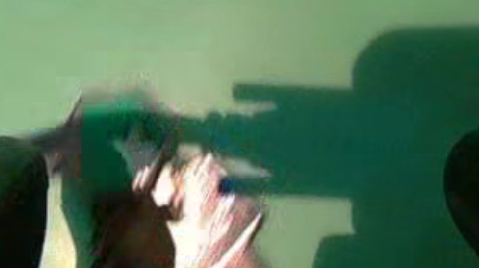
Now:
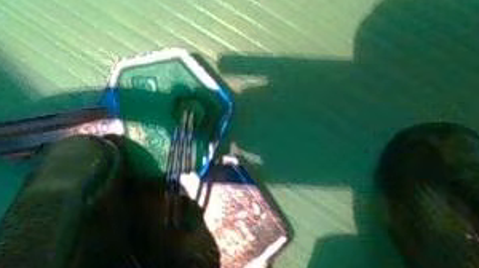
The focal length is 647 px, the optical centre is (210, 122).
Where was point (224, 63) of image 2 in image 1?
moved
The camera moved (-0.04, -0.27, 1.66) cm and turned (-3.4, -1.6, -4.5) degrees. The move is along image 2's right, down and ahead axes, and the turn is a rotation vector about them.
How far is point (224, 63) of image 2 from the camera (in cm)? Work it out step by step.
Match in image 1: it moved, so can't triangulate
Estimated depth ≈ 10.5 cm
